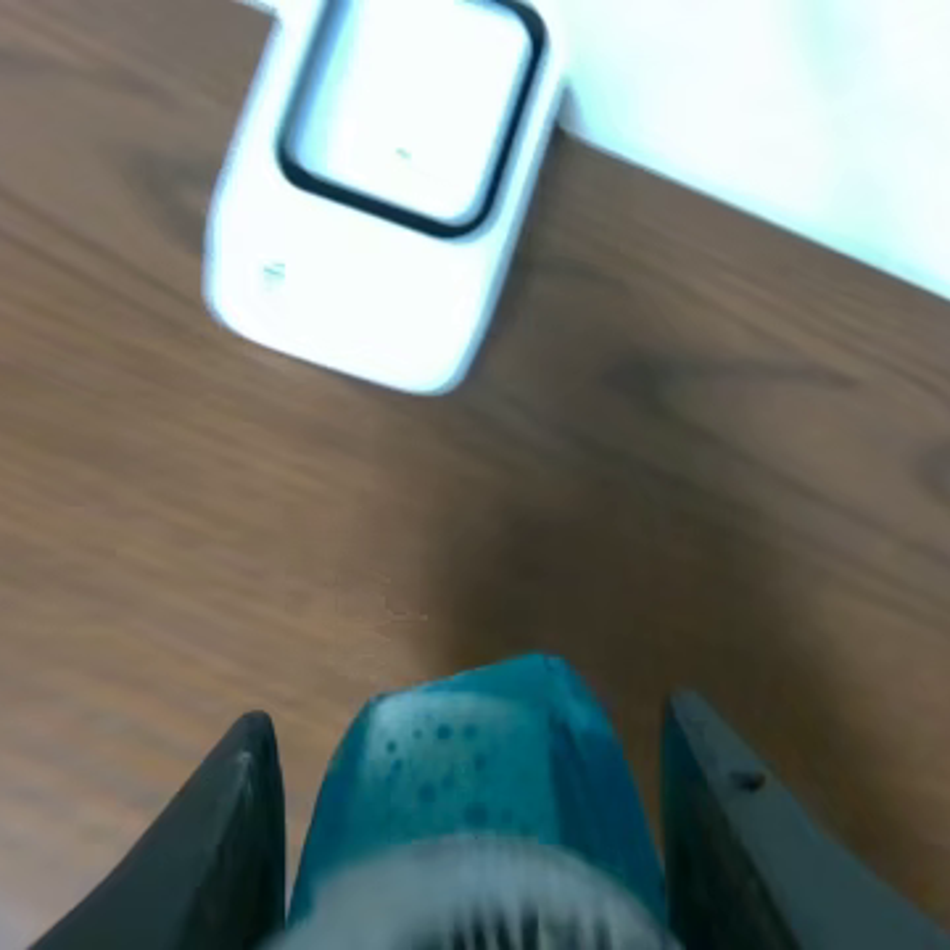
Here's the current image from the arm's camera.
<question>Is `depth(the white barcode scanner) - depth(the teal translucent plastic bottle located at (x=481, y=753))` positive or negative?</question>
<answer>positive</answer>
<question>If the camera moved only as far as the teal translucent plastic bottle located at (x=481, y=753) is away, would it still fall short of the white barcode scanner?</question>
<answer>yes</answer>
